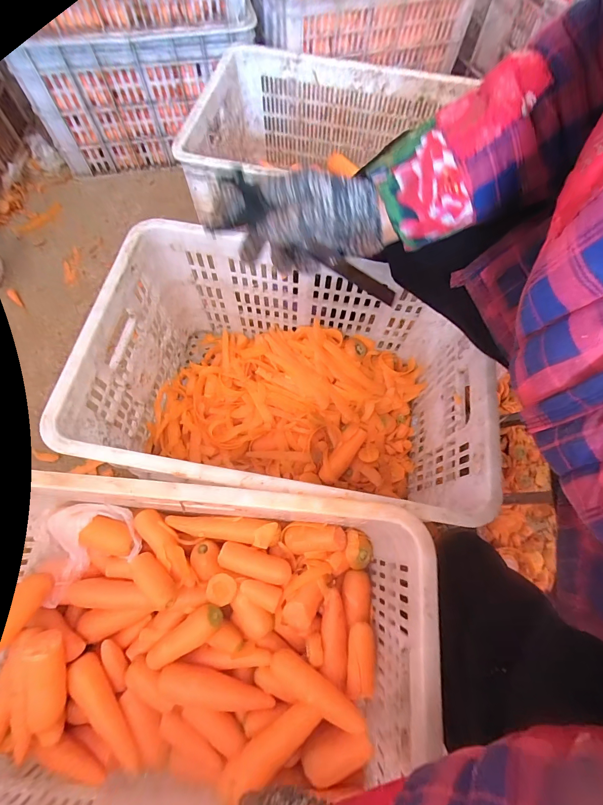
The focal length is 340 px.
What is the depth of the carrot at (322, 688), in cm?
42.3
